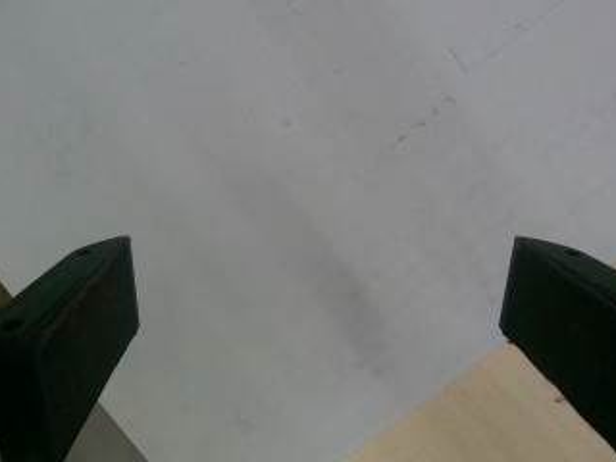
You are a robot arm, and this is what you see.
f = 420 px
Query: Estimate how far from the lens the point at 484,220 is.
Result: 0.218 m
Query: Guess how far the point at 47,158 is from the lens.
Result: 0.198 m
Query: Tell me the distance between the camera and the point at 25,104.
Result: 0.195 m
